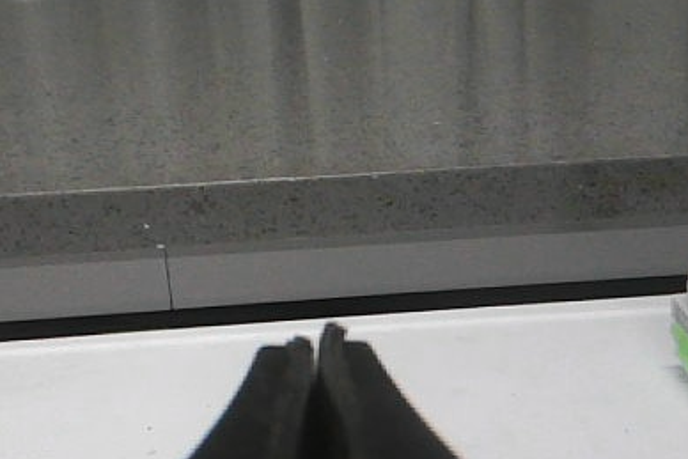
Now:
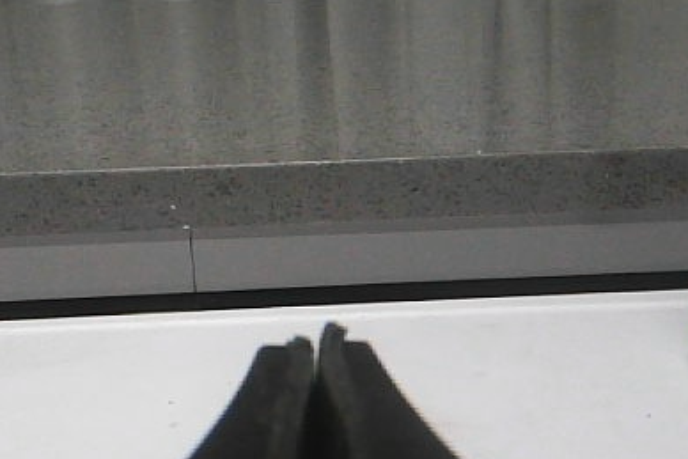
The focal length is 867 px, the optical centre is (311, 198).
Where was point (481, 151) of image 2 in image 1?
[455, 164]
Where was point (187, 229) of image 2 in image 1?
[161, 248]
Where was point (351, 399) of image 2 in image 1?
on the gripper
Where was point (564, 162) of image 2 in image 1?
[538, 173]
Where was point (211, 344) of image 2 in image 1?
[188, 364]
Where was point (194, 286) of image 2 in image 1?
[169, 303]
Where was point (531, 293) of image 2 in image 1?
[507, 301]
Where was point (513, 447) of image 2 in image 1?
out of view
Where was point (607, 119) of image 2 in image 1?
[580, 126]
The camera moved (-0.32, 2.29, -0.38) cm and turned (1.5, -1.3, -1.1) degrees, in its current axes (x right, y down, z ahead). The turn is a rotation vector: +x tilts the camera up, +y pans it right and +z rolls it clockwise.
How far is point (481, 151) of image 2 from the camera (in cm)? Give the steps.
In image 1: (455, 164)
Lens distortion: small
Corrected for the turn = (455, 164) rotated by (-1.5, 1.3, 1.1) degrees = (476, 190)
Disparity in y = 190 - 151 = 39 px
Pixels from centre = 190 - 198 = -8 px
Depth = (focal length · move down - pixels from centre · move ahead) / disparity = (867 · 2.29 - (-8) · (-0.38)) / 39 = (1985.43 - 3.04) / 39 = 1982.39 / 39 = 50.8 cm
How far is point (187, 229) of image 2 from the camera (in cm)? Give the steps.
In image 1: (161, 248)
Lens distortion: small
Corrected for the turn = (161, 248) rotated by (-1.5, 1.3, 1.1) degrees = (180, 268)
Disparity in y = 268 - 229 = 39 px
Pixels from centre = 268 - 198 = 70 px
Depth = (focal length · move down - pixels from centre · move ahead) / disparity = (867 · 2.29 - 70 · (-0.38)) / 39 = (1985.43 - (-26.6)) / 39 = 2012.03 / 39 = 51.6 cm
